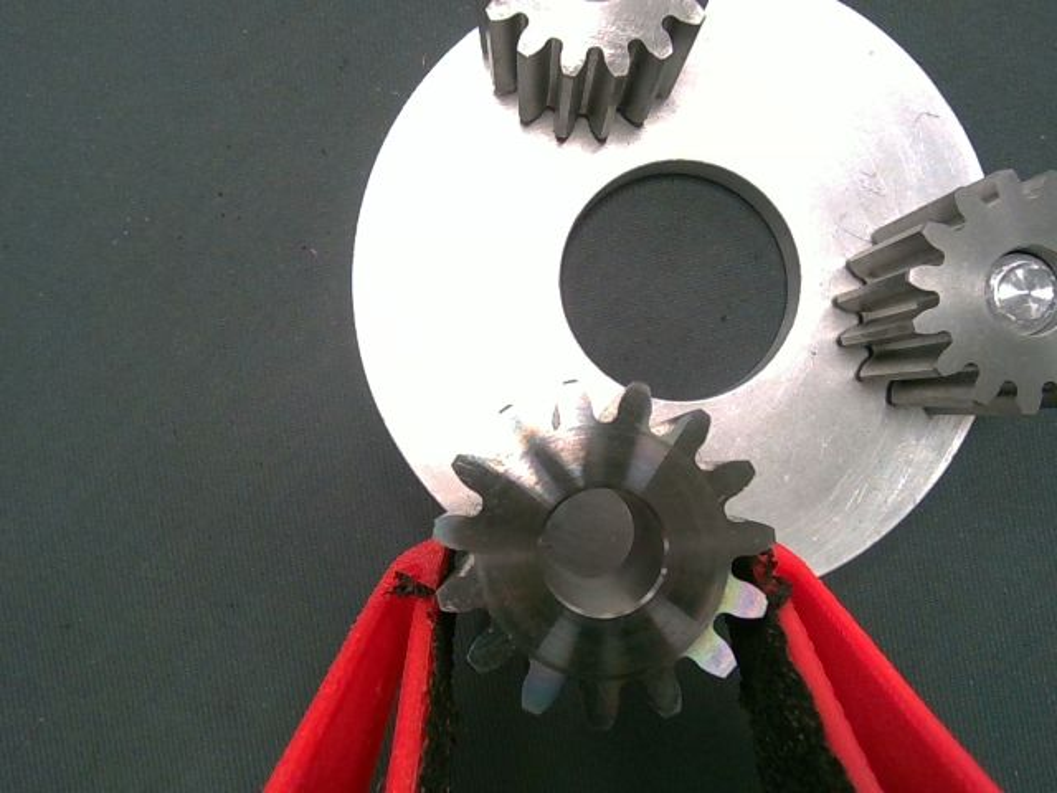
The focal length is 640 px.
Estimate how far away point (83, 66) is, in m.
0.14
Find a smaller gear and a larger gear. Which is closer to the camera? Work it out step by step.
Smaller gear: pixel (955, 304), depth ≈ 11.1 cm
Larger gear: pixel (621, 582), depth ≈ 7.8 cm
Depths: 7.8 < 11.1
Closer to the camera: larger gear
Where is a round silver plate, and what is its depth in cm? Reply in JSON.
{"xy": [798, 108], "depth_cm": 13.8}
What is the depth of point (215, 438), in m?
0.14
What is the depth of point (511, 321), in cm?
13.8
